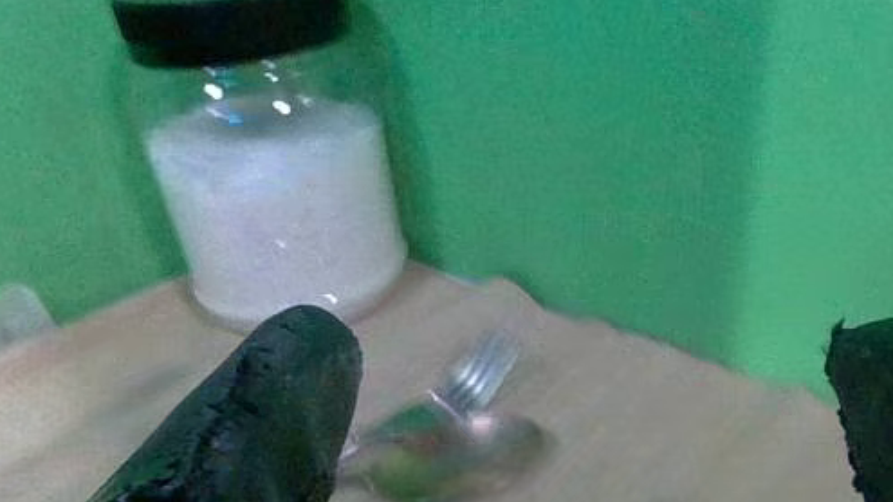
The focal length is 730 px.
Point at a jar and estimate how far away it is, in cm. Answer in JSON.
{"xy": [251, 102], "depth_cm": 32.4}
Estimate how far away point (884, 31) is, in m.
0.226
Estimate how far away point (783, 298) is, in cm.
28.7
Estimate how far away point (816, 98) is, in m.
0.248
